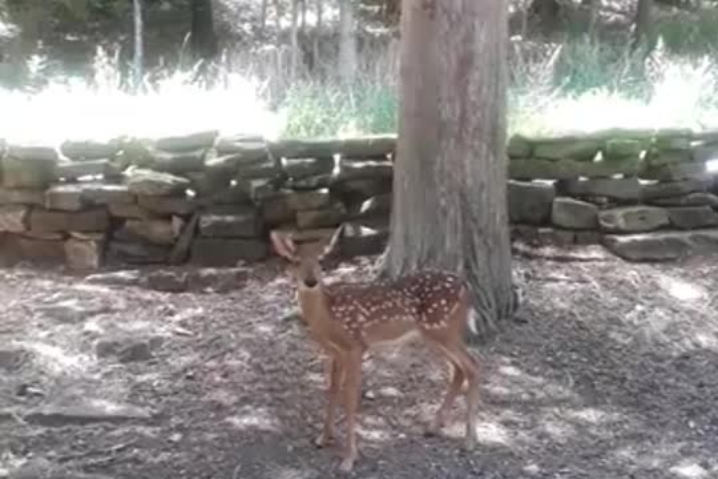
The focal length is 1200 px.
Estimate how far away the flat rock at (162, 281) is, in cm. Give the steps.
Endpoints: (143, 278), (187, 283)
True size ≈ 24.5 cm
Size in pixels = √((187 − 143)² + (283 − 278)²) = 44 px
Depth = focal length × true size ÷ size in pixels = 1200 × 24.5 ÷ 44 = 668.2 cm
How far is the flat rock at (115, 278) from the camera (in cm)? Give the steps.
Endpoints: (83, 279), (140, 277)
True size ≈ 30.9 cm
Size in pixels = √((140 − 83)² + (279 − 277)²) = 57 px
Depth = focal length × true size ÷ size in pixels = 1200 × 30.9 ÷ 57 = 650.5 cm
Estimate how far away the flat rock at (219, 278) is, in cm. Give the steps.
Endpoints: (186, 280), (249, 279)
True size ≈ 34.1 cm
Size in pixels = √((249 − 186)² + (280 − 279)²) = 63 px
Depth = focal length × true size ÷ size in pixels = 1200 × 34.1 ÷ 63 = 649.5 cm
